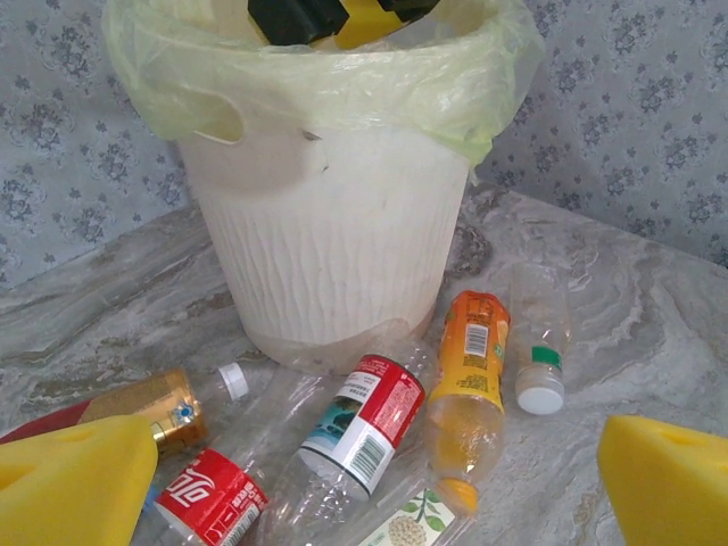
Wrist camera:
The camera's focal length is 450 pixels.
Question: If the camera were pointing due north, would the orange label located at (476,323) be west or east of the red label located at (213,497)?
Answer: east

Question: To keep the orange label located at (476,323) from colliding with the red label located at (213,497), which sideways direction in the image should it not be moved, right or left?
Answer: left

